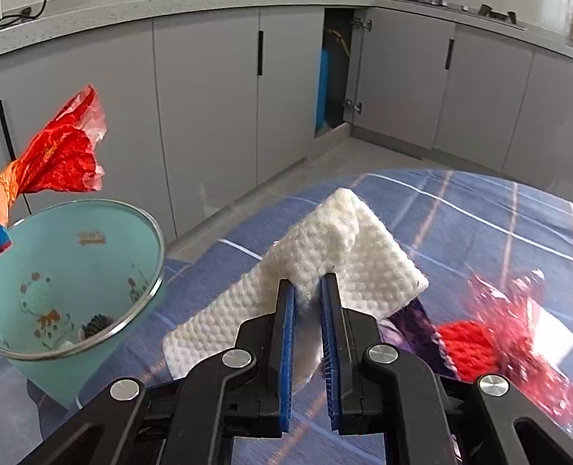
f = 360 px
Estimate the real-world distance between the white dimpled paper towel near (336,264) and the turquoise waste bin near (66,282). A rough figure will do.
42 cm.
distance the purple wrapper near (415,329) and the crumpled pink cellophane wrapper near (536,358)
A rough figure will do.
9 cm.
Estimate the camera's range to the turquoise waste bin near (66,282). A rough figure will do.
41 cm.
